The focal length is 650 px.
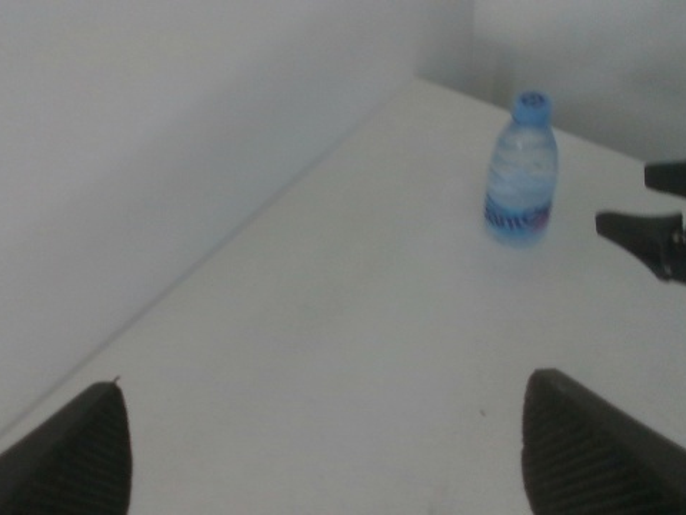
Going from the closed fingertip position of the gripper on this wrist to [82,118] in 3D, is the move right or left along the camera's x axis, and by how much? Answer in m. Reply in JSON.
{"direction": "left", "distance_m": 0.218}

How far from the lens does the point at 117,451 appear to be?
0.11 meters

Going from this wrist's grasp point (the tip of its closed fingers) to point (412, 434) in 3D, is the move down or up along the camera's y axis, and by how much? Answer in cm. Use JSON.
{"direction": "down", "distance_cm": 12.8}

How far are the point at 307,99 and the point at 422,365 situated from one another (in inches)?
13.33

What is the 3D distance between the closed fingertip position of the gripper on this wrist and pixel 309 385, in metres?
0.53

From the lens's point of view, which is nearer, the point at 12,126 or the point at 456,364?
the point at 12,126

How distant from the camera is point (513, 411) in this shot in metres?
0.58

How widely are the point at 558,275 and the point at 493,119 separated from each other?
0.842 feet

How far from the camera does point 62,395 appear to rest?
659mm

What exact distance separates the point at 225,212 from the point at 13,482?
67.6 centimetres

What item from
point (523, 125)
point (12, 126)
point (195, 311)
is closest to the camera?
point (12, 126)

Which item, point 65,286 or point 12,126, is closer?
point 12,126

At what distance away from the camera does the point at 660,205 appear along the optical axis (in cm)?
70.9

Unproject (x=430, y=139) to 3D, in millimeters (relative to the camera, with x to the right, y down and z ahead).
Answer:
(111, -150, 831)

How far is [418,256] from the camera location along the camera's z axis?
715 millimetres

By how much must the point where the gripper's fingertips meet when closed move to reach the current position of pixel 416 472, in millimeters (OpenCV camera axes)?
(67, 156, 449)

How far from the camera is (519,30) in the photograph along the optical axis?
36.05 inches

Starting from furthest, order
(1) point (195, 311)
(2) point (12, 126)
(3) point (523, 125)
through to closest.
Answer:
(1) point (195, 311) > (3) point (523, 125) > (2) point (12, 126)

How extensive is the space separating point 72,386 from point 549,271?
1.660 ft

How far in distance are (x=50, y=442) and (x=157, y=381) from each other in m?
0.60

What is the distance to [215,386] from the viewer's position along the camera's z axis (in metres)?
0.66

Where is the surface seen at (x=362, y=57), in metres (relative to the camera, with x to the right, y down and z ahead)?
(0.023, -0.246, 0.802)

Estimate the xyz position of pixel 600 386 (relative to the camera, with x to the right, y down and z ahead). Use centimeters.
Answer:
(22.5, 11.4, 58.5)

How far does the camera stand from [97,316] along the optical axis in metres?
0.67

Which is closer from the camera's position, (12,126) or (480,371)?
(12,126)

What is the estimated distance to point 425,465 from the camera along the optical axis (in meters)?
0.57

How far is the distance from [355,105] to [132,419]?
0.47 meters
